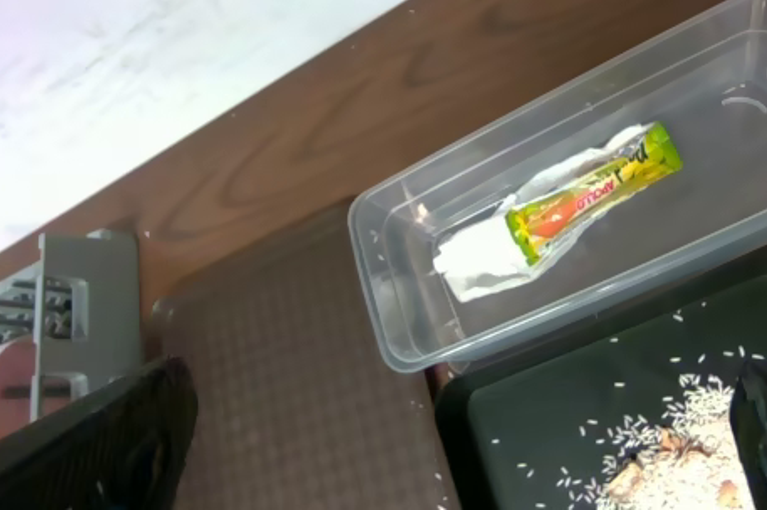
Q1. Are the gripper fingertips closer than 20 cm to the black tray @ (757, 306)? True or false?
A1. False

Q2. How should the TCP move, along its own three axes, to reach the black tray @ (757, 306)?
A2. 20.2 cm right, 14.2 cm down and 23.5 cm forward

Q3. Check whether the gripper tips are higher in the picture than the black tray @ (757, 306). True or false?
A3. False

